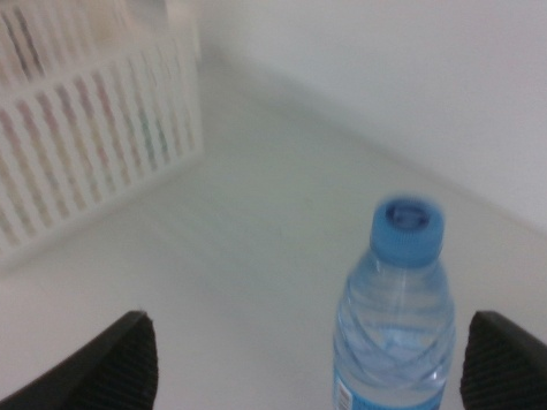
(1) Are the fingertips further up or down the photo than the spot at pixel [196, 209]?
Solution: down
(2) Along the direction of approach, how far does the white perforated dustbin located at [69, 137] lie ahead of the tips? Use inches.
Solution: about 12.2 inches
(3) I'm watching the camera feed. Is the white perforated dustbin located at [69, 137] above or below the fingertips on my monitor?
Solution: above
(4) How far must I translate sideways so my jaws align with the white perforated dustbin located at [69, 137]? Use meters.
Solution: 0.182 meters left
